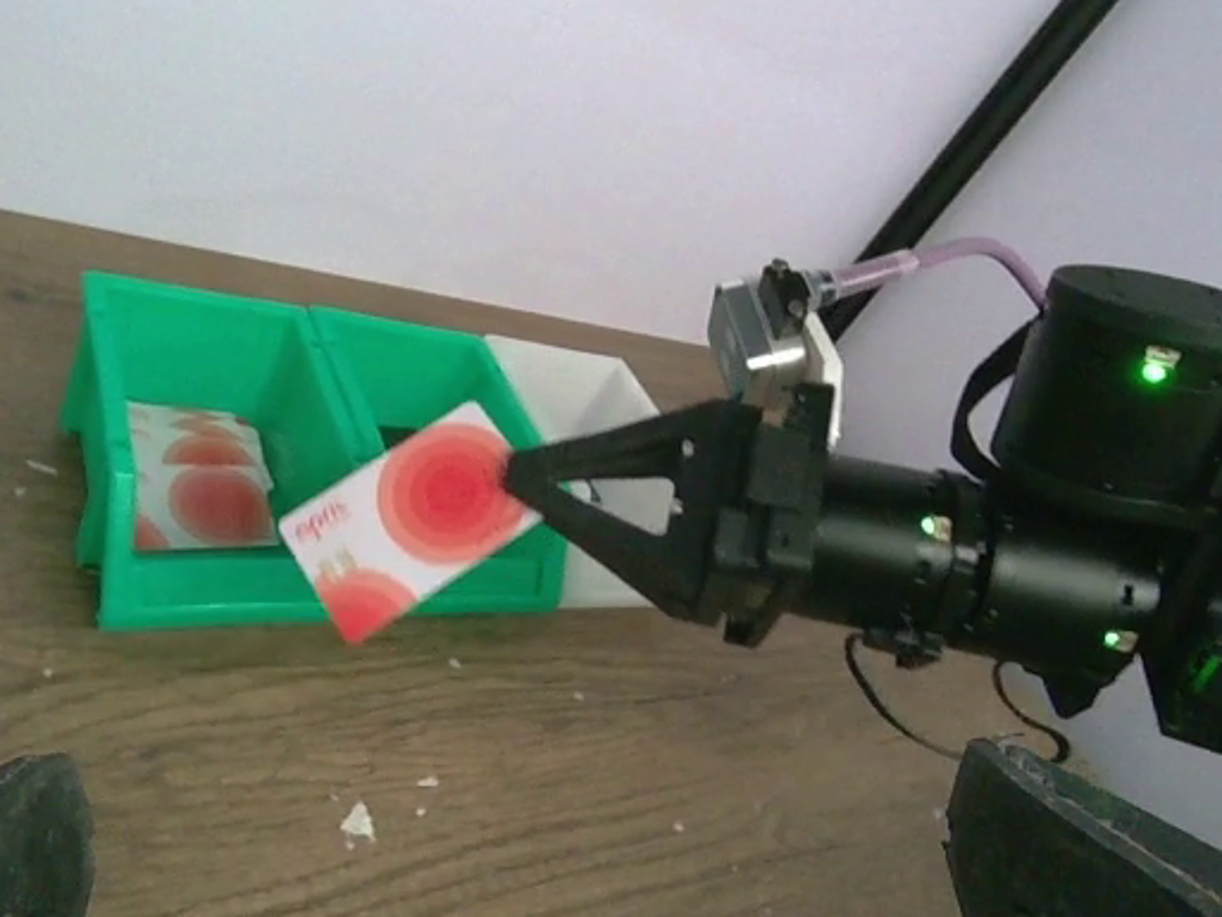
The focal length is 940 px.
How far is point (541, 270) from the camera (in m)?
0.82
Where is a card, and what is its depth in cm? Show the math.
Location: (418, 518)
Endpoints: (313, 584), (503, 465)
Size in the image = sqrt((503 - 313)^2 + (584 - 465)^2) = 224 px
Real size: about 7.8 cm
Depth = focal length * real size / size in the image = 940 * 7.8 / 224 = 32.7 cm
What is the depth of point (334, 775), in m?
0.41
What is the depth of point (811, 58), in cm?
76.5
